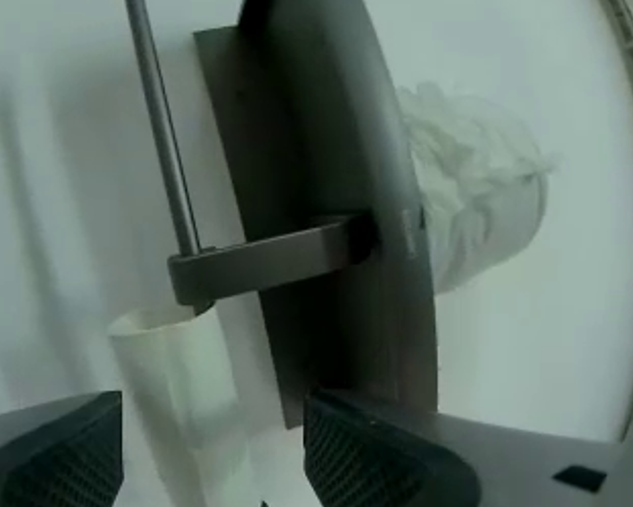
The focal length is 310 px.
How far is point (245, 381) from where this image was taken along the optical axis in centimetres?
19.8

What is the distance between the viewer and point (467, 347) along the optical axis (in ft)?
0.99

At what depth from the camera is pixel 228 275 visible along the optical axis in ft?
0.34

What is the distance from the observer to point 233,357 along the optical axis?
19.2 cm

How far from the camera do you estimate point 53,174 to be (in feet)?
0.42

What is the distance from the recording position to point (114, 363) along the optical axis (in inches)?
6.04

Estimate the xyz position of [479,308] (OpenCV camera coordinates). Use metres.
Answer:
(0.160, 0.052, 0.303)

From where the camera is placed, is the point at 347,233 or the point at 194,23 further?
the point at 194,23

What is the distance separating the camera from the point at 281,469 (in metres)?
0.22

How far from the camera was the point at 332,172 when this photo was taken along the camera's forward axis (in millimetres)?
148

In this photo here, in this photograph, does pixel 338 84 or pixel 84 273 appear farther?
pixel 84 273

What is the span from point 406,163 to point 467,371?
26.9 cm

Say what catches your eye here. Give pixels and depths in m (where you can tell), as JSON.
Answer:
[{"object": "bare white tube", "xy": [188, 412]}, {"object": "shelf plate", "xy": [330, 176], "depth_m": 0.151}]

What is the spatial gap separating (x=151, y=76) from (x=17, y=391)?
20.2 cm

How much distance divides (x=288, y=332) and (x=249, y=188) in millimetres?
99

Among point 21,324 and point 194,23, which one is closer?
point 21,324

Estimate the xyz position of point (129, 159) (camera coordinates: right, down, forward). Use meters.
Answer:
(-0.106, -0.056, 0.151)

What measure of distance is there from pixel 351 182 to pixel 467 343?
243 mm
